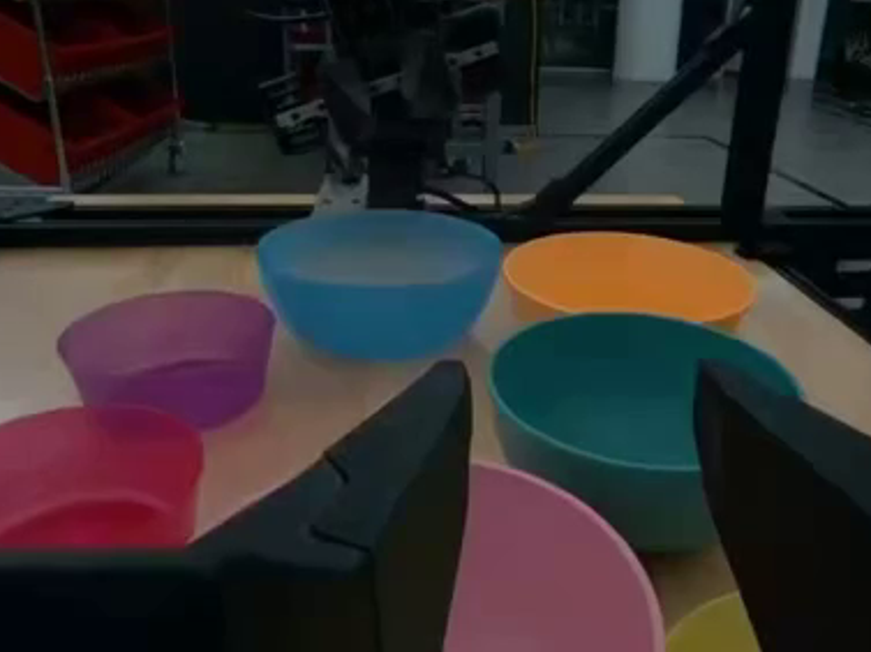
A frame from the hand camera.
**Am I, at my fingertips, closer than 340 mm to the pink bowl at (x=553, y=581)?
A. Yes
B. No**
A. Yes

